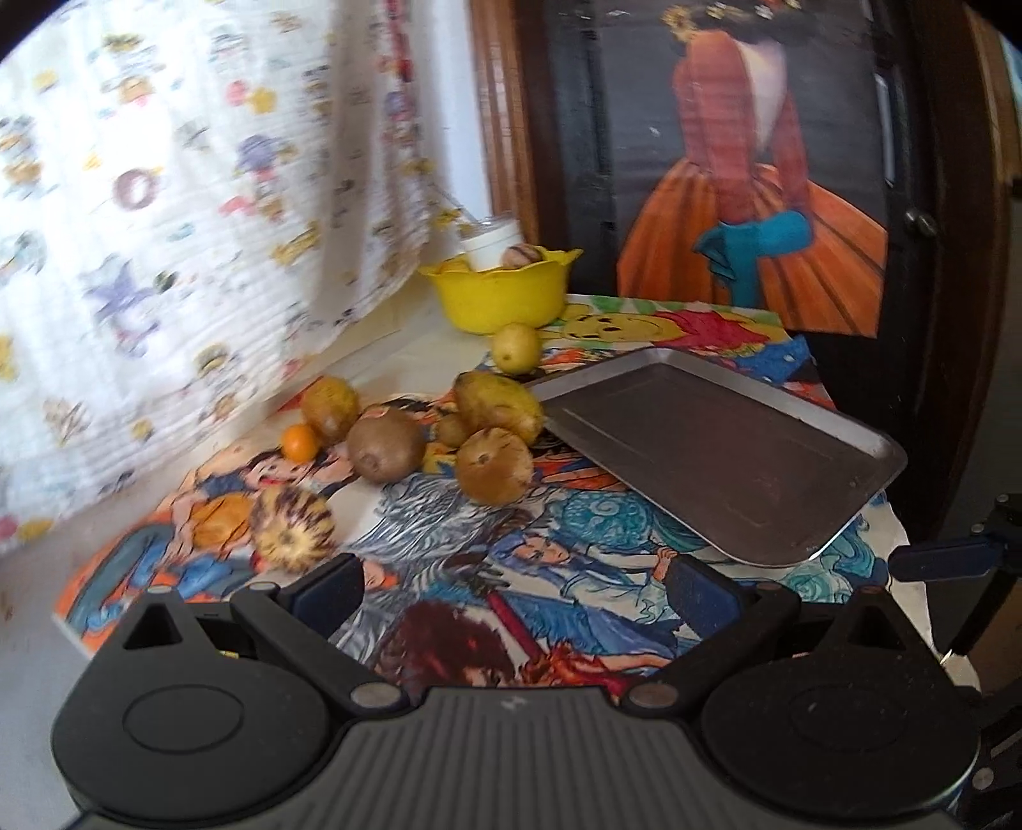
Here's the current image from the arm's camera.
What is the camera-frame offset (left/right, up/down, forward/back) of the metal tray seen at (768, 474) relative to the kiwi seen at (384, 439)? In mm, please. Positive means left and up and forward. (-259, -23, -21)
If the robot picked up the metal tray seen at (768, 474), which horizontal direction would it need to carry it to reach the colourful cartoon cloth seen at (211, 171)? left
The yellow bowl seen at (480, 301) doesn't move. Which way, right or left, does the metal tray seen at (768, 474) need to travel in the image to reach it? left
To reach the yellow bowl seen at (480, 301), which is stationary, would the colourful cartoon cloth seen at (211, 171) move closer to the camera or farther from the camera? farther
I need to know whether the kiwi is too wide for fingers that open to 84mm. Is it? No.
